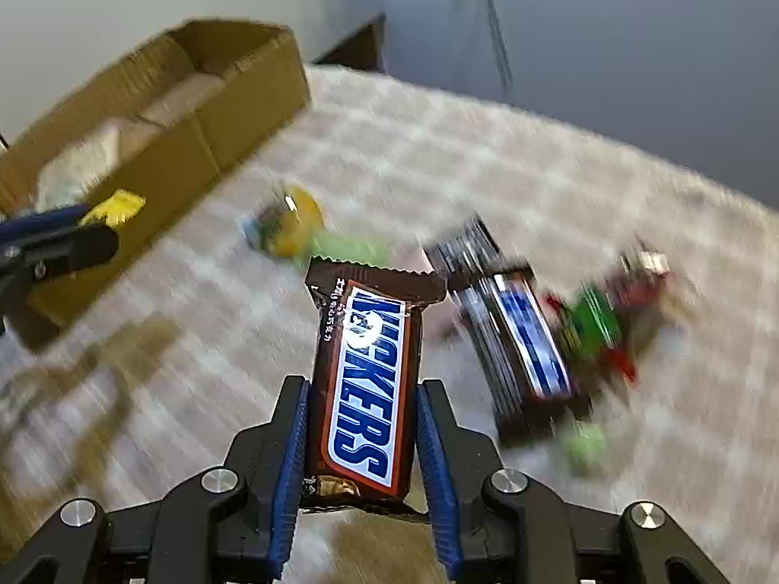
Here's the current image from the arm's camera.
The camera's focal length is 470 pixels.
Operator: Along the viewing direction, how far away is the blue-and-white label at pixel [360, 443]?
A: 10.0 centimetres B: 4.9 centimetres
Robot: A
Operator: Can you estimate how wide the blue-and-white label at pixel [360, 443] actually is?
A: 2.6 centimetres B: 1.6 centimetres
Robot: B
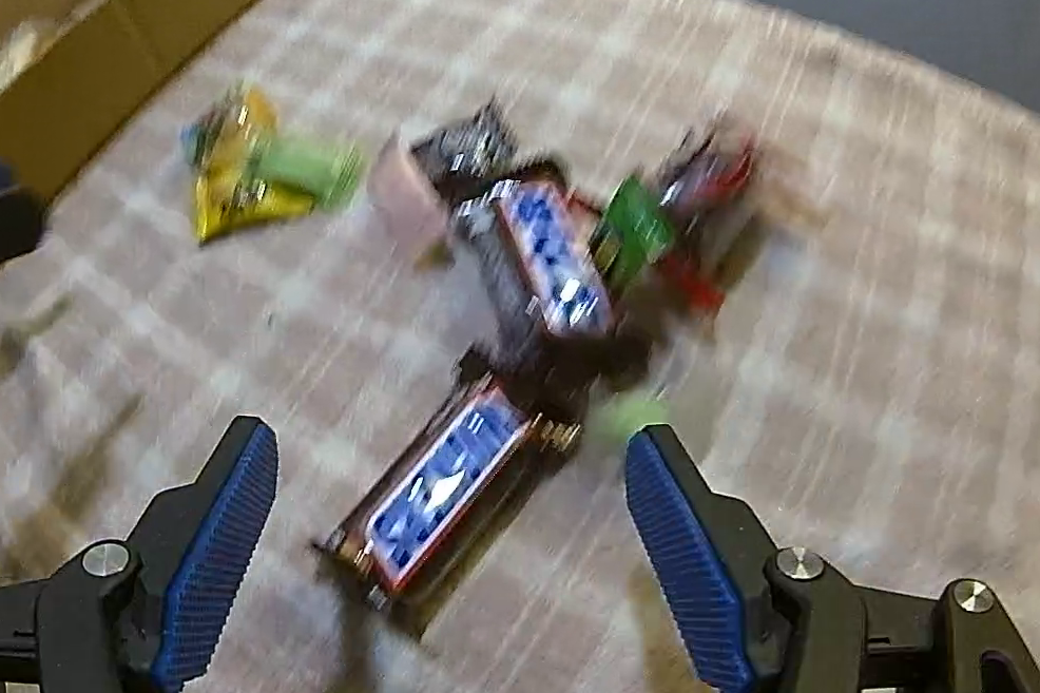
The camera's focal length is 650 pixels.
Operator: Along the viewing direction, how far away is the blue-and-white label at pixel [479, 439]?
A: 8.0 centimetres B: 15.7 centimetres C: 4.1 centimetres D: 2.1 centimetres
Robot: B
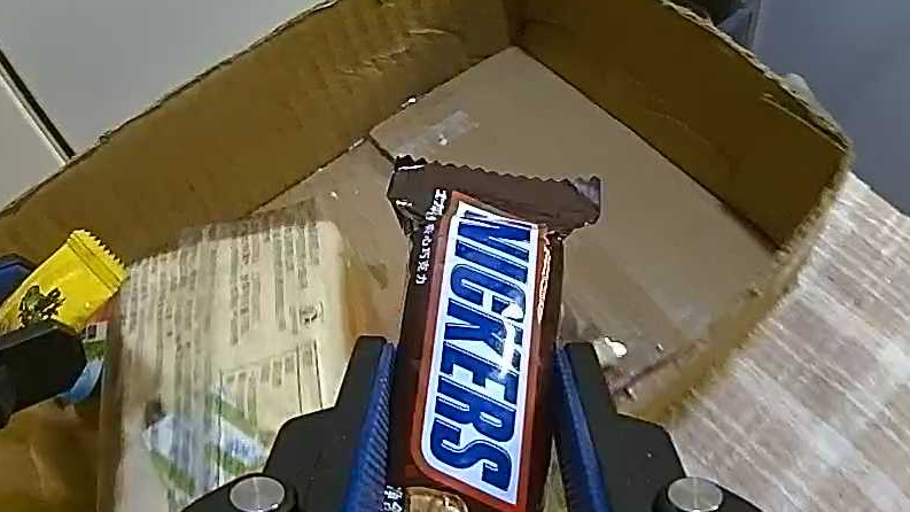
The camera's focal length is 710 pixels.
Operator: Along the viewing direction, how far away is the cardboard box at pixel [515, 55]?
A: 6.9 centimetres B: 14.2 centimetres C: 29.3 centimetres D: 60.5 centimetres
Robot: C
